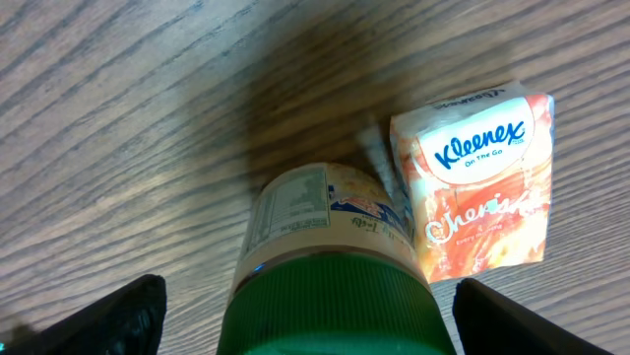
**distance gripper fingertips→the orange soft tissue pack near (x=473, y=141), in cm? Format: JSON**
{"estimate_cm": 7.6}

